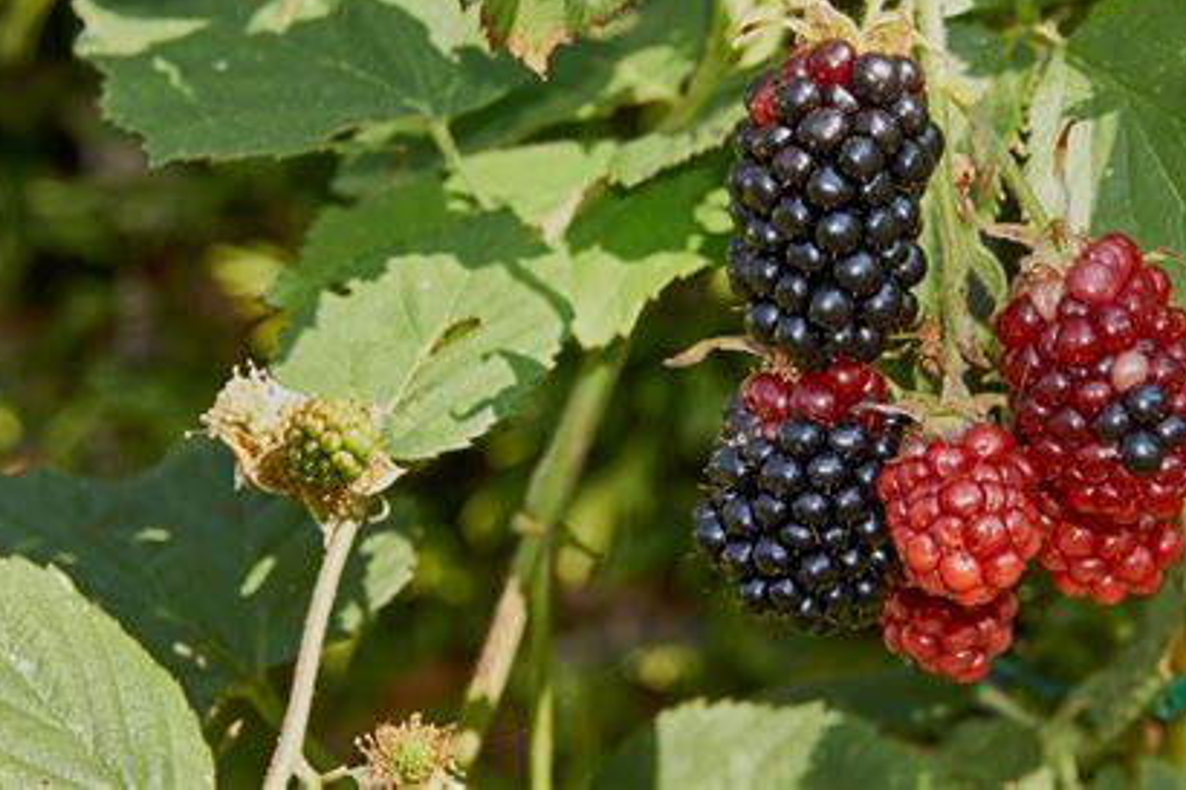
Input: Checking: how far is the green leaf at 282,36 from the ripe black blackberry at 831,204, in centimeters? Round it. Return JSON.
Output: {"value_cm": 11}
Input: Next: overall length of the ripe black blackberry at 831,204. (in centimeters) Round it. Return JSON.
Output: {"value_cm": 3}
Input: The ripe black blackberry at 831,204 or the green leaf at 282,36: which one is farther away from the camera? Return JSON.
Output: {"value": "green leaf"}
